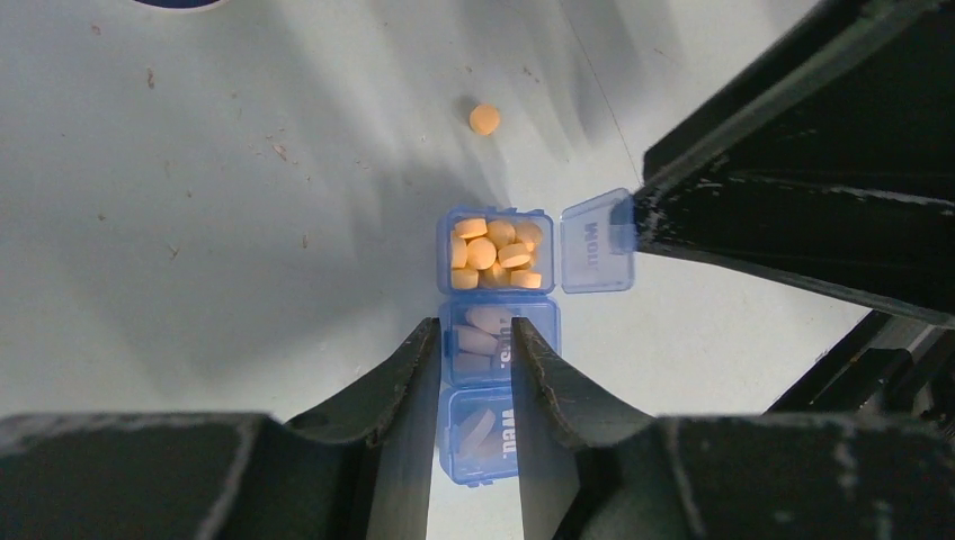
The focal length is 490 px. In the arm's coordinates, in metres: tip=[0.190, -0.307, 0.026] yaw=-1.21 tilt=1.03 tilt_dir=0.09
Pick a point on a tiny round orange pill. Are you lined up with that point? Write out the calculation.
Tiny round orange pill: pixel (485, 115)
Going straight down, the gripper lands at: (474, 332)
Gap right in the picture ≈ 0.011 m
Gap up in the picture ≈ 0.077 m
Picture right, in the arm's axes = (cos(yaw), sin(yaw)) = (cos(-1.21), sin(-1.21)) = (0.353, -0.936)
Picture up, in the arm's axes = (-sin(yaw), cos(yaw)) = (0.936, 0.353)
Move = gap right × picture right + gap up × picture up = 0.011 × (0.353, -0.936) + 0.077 × (0.936, 0.353) = (0.076, 0.017) m
Goal = tip + move = (0.190, -0.307) + (0.076, 0.017) = (0.266, -0.290) m
Distance to move = √(0.076² + 0.017²) = 0.078 m
Lined up (within 0.02 m)? 0.078 ≥ 0.02, so no
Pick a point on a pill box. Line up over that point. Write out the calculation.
Pill box: pixel (475, 411)
Going straight down, the gripper lands at: (474, 332)
Gap right in the picture ≈ 0.002 m
Gap up in the picture ≈ -0.024 m
Picture right, in the arm's axes = (cos(yaw), sin(yaw)) = (cos(-1.21), sin(-1.21)) = (0.353, -0.936)
Picture up, in the arm's axes = (-sin(yaw), cos(yaw)) = (0.936, 0.353)
Move = gap right × picture right + gap up × picture up = 0.002 × (0.353, -0.936) + (-0.024) × (0.936, 0.353) = (-0.022, -0.010) m
Goal = tip + move = (0.190, -0.307) + (-0.022, -0.010) = (0.168, -0.317) m
Distance to move = √((-0.022)² + (-0.010)²) = 0.024 m
Already lined up (within 0.02 m)? 0.024 ≥ 0.02, so no
